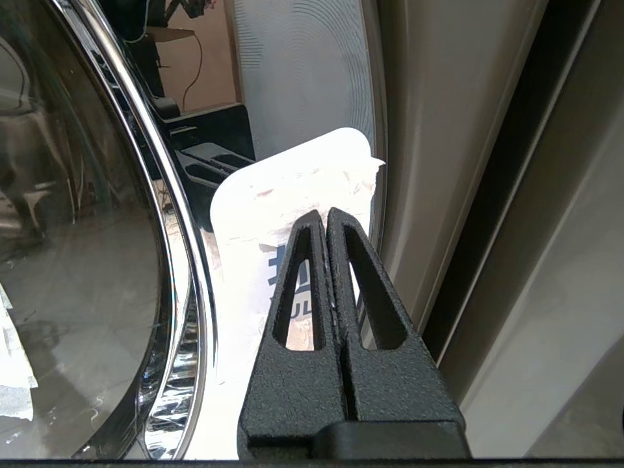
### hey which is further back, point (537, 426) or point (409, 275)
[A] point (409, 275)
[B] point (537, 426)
B

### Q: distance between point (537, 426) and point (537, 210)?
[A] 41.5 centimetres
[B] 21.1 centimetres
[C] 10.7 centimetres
B

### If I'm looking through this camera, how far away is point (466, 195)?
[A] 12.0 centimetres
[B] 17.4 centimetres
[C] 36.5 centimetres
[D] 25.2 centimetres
D

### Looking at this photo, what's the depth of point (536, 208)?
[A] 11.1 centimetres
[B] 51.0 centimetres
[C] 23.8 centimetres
C

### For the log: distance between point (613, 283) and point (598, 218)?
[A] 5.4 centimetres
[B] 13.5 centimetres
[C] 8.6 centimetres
A

